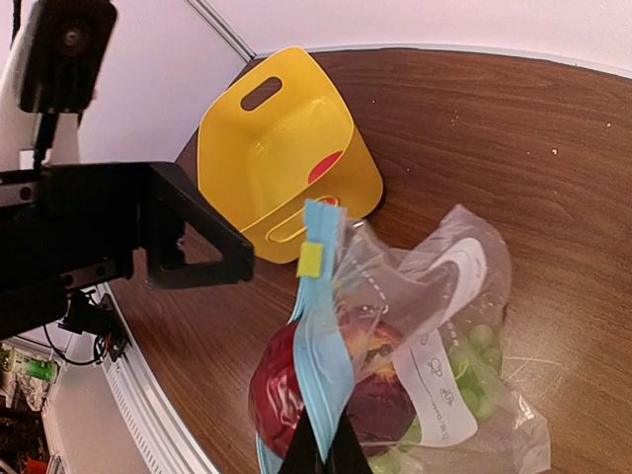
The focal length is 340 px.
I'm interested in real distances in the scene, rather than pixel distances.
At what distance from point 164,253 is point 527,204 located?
0.330 metres

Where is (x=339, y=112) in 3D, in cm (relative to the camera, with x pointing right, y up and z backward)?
(2.9, 19.4, -50.5)

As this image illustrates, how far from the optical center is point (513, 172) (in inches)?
12.75

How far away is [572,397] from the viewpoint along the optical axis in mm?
208

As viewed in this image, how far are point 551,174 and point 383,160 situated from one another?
8.36 inches

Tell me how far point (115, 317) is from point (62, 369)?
0.365 meters

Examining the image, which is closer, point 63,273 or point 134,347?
point 63,273

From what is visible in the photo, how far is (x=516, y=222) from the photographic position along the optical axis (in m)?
0.301

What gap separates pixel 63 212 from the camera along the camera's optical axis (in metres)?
0.115

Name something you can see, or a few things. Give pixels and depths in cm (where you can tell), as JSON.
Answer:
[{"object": "maroon fruit", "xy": [275, 387]}, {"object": "zip-top bag", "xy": [464, 296]}, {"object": "yellow basket", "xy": [267, 148], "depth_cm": 56.5}, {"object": "zipper", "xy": [321, 326]}]

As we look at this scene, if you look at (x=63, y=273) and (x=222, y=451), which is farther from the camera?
(x=222, y=451)

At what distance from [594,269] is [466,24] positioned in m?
0.399

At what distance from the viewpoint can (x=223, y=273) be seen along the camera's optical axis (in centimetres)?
12.5

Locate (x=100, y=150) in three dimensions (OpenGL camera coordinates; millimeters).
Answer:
(-540, 206, -680)

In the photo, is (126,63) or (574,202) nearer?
(574,202)

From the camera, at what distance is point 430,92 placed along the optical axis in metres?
0.436

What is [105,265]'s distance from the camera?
0.466 feet

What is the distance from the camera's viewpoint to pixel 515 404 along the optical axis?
23.2 centimetres
